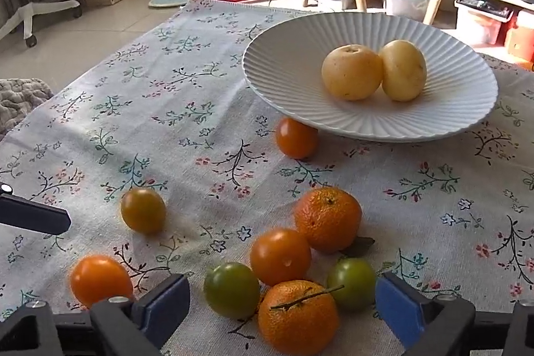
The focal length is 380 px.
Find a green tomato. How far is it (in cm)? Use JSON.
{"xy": [231, 289], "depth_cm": 18.5}
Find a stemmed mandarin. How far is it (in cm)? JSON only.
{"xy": [298, 316], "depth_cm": 16.5}
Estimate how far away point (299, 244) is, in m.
0.19
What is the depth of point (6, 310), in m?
0.19
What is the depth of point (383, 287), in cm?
11.9
